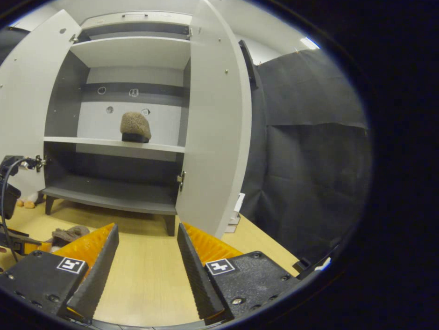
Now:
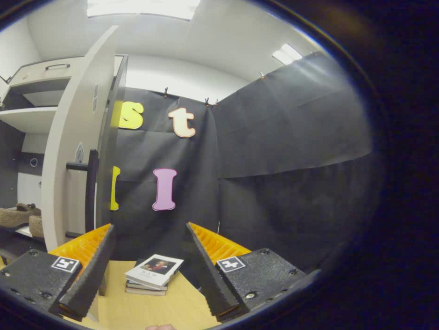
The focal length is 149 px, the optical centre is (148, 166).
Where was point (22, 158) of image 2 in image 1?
[87, 89]
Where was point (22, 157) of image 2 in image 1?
[87, 88]
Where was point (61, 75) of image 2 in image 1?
[142, 20]
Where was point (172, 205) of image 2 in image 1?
hidden
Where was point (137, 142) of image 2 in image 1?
hidden
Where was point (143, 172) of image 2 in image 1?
hidden
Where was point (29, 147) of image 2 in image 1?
[93, 79]
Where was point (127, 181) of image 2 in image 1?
hidden
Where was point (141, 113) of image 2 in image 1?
hidden
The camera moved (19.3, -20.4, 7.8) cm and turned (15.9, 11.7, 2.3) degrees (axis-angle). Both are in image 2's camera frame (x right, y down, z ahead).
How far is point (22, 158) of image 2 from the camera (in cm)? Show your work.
In image 1: (87, 89)
Lens distortion: too large to triangulate
Estimated depth: about 54.4 cm
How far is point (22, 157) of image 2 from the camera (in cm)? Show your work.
In image 1: (87, 88)
Lens distortion: too large to triangulate
Estimated depth: about 54.4 cm
